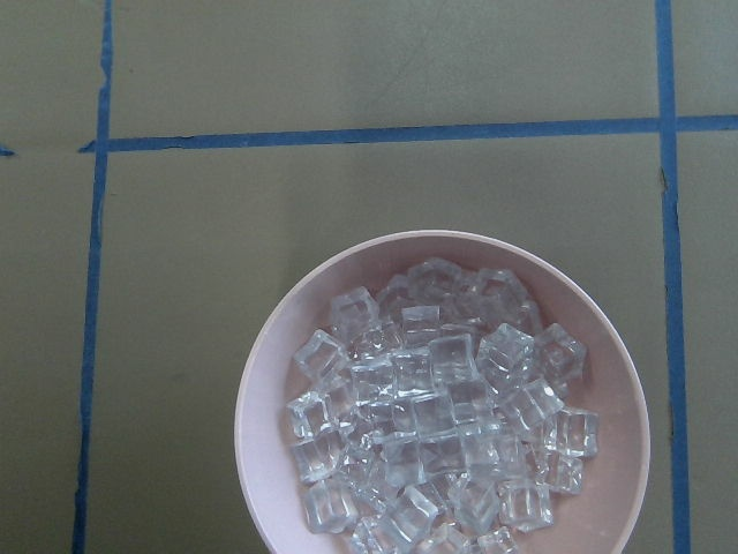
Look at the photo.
1. what is distance of the point at (x=13, y=278) to the camera
approximately 407 mm
2. When you look at this photo, can you tell me which of the two, the point at (x=15, y=146) or the point at (x=524, y=410), is positioned farther away from the camera that took it?
the point at (x=15, y=146)
3. How far away does the point at (x=188, y=45) sit from the point where this was shot?
approximately 404 mm
4. ok so the point at (x=444, y=417) and the point at (x=318, y=95), which one is further away from the camera in this shot
the point at (x=318, y=95)
